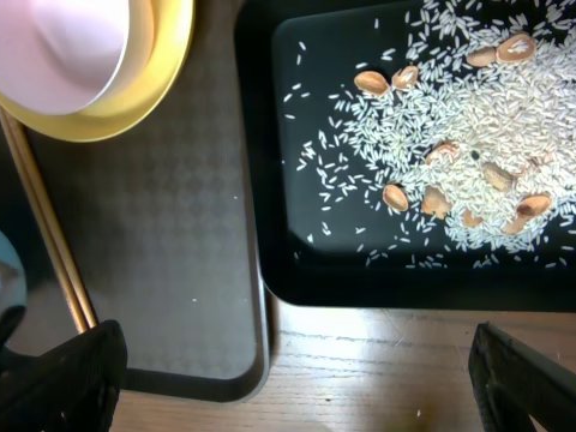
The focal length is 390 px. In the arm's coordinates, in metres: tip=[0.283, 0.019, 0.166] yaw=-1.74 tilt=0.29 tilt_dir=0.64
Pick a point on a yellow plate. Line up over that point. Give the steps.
Yellow plate: at (113, 114)
Where the gripper would land: (348, 208)
Offset right in the picture ~ -0.164 m
Offset up in the picture ~ 0.060 m
Picture right, in the arm's axes = (cos(yaw), sin(yaw)) = (cos(-1.74), sin(-1.74)) = (-0.168, -0.986)
Picture up, in the arm's axes = (-sin(yaw), cos(yaw)) = (0.986, -0.168)
Move = offset right * picture right + offset up * picture up = -0.164 * (-0.168, -0.986) + 0.060 * (0.986, -0.168) = (0.087, 0.152) m
Goal = tip + move = (0.283, 0.019) + (0.087, 0.152) = (0.370, 0.171) m
Distance to move = sqrt(0.087**2 + 0.152**2) = 0.175 m
Lined up already (within 0.02 m)? 0.175 >= 0.02, so no
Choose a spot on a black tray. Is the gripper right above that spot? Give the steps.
Black tray: at (316, 275)
Where the gripper would land: (348, 208)
Offset right in the picture ~ -0.021 m
Offset up in the picture ~ -0.050 m
Picture right, in the arm's axes = (cos(yaw), sin(yaw)) = (cos(-1.74), sin(-1.74)) = (-0.168, -0.986)
Picture up, in the arm's axes = (-sin(yaw), cos(yaw)) = (0.986, -0.168)
Move = offset right * picture right + offset up * picture up = -0.021 * (-0.168, -0.986) + (-0.050) * (0.986, -0.168) = (-0.046, 0.029) m
Goal = tip + move = (0.283, 0.019) + (-0.046, 0.029) = (0.237, 0.048) m
Distance to move = sqrt((-0.046)**2 + 0.029**2) = 0.054 m
Lined up (within 0.02 m)? 0.054 >= 0.02, so no
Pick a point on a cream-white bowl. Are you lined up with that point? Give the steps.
Cream-white bowl: at (60, 52)
Where the gripper would land: (348, 208)
Offset right in the picture ~ -0.207 m
Offset up in the picture ~ 0.103 m
Picture right, in the arm's axes = (cos(yaw), sin(yaw)) = (cos(-1.74), sin(-1.74)) = (-0.168, -0.986)
Picture up, in the arm's axes = (-sin(yaw), cos(yaw)) = (0.986, -0.168)
Move = offset right * picture right + offset up * picture up = -0.207 * (-0.168, -0.986) + 0.103 * (0.986, -0.168) = (0.136, 0.187) m
Goal = tip + move = (0.283, 0.019) + (0.136, 0.187) = (0.419, 0.206) m
Distance to move = sqrt(0.136**2 + 0.187**2) = 0.231 m
Lined up (within 0.02 m)? 0.231 >= 0.02, so no
